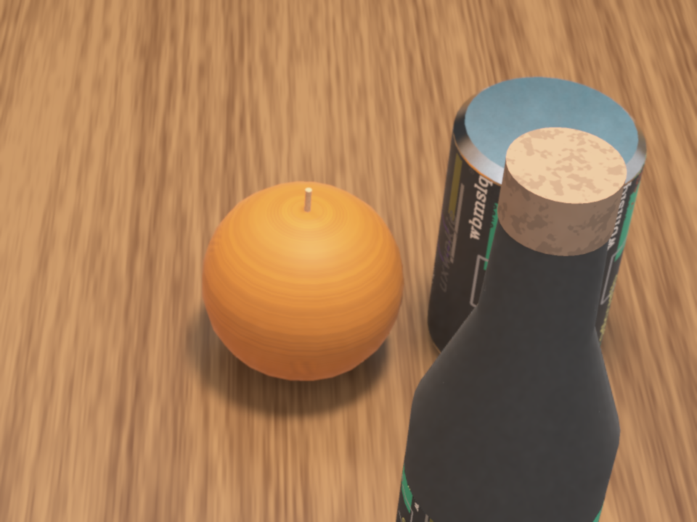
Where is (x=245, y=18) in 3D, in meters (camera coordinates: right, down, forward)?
(-0.054, -0.128, 0.849)

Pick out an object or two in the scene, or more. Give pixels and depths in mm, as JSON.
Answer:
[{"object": "bottle", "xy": [526, 354], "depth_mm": 422}]

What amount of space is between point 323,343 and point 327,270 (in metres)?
0.03

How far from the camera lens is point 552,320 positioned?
1.357 ft

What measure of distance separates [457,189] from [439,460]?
18.8 centimetres

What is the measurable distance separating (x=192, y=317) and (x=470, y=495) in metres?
0.26

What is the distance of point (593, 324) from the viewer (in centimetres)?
42.6

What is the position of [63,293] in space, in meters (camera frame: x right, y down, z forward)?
(-0.121, 0.014, 0.685)

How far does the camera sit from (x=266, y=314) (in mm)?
609

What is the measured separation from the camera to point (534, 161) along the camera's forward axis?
15.70 inches

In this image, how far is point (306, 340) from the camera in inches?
24.11

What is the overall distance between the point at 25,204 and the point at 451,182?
215 millimetres

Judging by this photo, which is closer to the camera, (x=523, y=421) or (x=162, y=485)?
(x=523, y=421)

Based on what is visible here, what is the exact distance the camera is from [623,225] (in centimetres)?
61.5

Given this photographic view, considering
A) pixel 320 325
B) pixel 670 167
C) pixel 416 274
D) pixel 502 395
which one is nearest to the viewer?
pixel 502 395

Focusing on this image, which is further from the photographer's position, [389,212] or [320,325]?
[389,212]

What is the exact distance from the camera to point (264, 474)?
2.029ft

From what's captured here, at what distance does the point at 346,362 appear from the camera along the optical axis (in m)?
0.63
